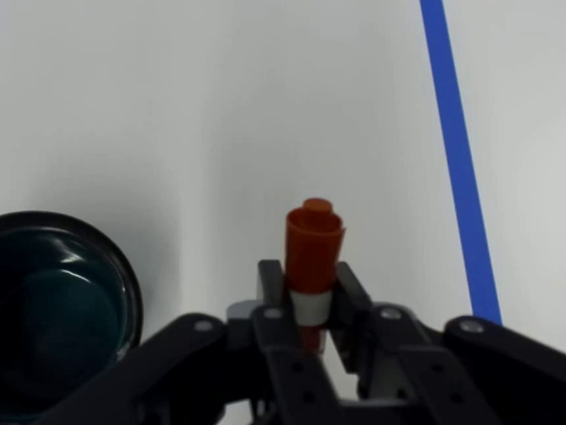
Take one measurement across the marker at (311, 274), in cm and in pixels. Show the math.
Actual size: about 1.6 cm
Endpoints: (285, 273), (335, 275)
Apparent size = sqrt((335 - 285)^2 + (275 - 273)^2) = 50 px
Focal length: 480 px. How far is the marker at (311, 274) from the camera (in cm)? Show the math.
Distance = focal length * actual size / apparent size = 480 * 1.6 / 50 = 15.4 cm
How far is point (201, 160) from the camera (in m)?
0.361
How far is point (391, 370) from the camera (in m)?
0.102
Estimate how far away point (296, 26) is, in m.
0.408
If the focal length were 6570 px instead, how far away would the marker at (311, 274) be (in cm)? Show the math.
Distance = focal length * actual size / apparent size = 6570 * 1.6 / 50 = 210.2 cm
